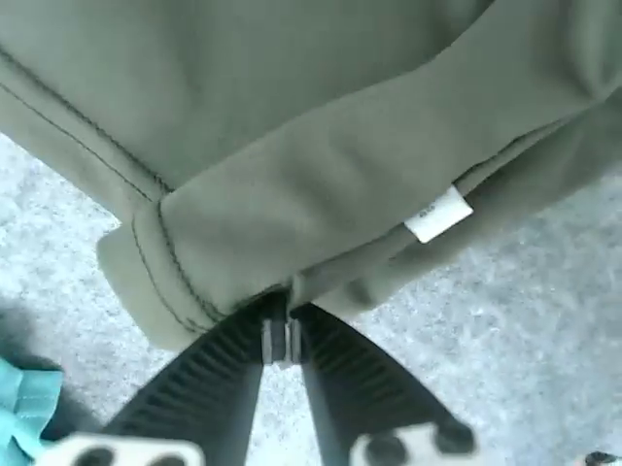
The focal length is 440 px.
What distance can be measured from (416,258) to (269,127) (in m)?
0.064

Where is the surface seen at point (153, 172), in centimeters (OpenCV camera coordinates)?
(-4.8, -1.9, 13.5)

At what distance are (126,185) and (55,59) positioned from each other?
3.8cm

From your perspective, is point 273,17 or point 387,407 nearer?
point 387,407

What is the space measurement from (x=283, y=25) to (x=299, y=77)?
0.015 meters

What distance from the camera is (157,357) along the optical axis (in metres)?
0.178

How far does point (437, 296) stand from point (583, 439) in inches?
4.73

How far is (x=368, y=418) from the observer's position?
0.087m

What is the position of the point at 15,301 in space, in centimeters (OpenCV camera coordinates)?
(-11.0, 2.5, 16.4)

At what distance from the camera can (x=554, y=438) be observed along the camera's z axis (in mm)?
212

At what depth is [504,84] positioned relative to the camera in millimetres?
120

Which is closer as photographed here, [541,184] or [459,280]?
[541,184]

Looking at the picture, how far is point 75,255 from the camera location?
0.513 feet

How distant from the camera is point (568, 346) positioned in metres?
0.187

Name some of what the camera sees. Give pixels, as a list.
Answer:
- small white tag (436, 215)

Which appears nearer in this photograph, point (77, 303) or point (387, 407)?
point (387, 407)

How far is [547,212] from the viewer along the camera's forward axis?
15.9 centimetres

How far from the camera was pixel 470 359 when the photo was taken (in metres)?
0.187
